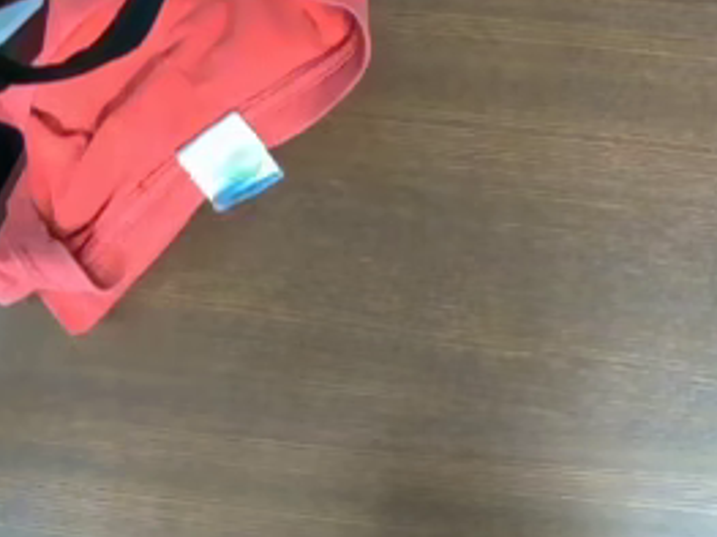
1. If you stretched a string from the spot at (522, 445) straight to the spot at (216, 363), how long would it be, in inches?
6.0
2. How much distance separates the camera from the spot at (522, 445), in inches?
16.5
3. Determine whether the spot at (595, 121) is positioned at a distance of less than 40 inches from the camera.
yep
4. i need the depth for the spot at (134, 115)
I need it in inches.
15.6
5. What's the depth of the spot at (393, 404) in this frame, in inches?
16.8
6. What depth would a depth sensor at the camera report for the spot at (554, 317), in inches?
16.6
